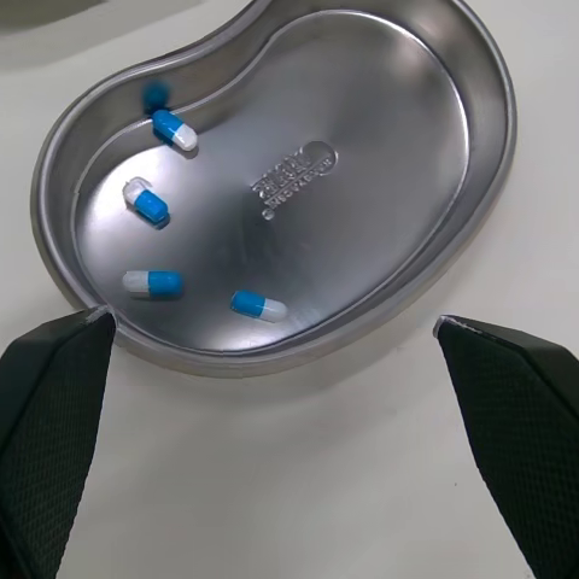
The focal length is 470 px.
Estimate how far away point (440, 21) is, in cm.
17.5
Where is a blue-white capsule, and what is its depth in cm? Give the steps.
Position in the image: (251, 304)
Edge pixels: (232, 298), (284, 315)
Size in pixels = √((284 - 232)² + (315 - 298)²) = 55 px
Actual size ≈ 1.9 cm
Distance from the camera = focal length × actual size / size in pixels = 470 × 1.9 / 55 = 16.2 cm
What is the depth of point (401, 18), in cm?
18.4
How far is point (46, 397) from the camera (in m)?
0.065
